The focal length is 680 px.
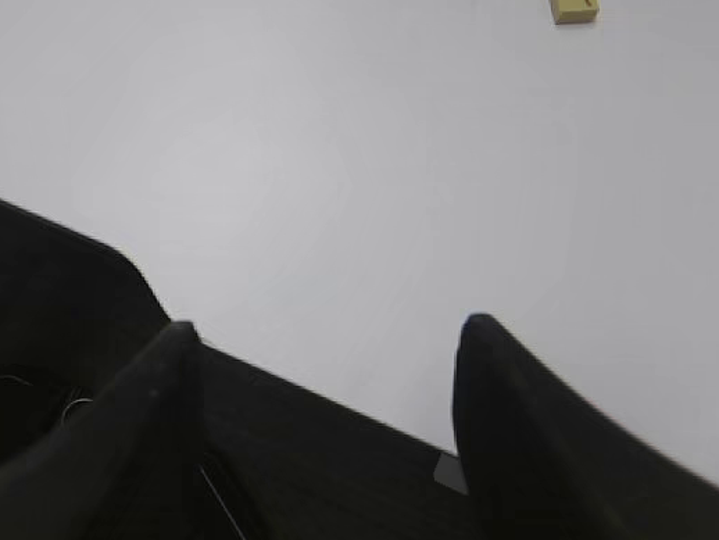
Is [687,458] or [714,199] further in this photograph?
[714,199]

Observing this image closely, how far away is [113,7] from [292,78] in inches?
4.10

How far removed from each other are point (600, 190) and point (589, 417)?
10.79 inches

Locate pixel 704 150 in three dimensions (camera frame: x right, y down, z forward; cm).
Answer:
(17.4, -6.1, 34.8)

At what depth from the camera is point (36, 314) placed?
3.348 feet

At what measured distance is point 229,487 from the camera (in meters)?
0.981

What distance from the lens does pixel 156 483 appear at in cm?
9.3

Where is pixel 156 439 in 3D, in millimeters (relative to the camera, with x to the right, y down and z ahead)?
(-27, 22, 92)

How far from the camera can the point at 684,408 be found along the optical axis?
31.6cm

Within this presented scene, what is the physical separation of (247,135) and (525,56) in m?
0.152

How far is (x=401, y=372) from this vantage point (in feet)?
1.030

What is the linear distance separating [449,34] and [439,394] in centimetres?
18.8

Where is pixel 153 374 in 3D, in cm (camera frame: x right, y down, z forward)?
(-2.9, 1.5, 9.6)

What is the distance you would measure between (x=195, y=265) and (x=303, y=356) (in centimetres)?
6.7

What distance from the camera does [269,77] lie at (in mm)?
348

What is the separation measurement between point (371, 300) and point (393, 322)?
0.015 metres

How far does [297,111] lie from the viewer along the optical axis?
343 millimetres

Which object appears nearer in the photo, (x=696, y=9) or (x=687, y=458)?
(x=687, y=458)

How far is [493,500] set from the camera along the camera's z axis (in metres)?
0.103

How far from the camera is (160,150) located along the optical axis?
33.5 cm
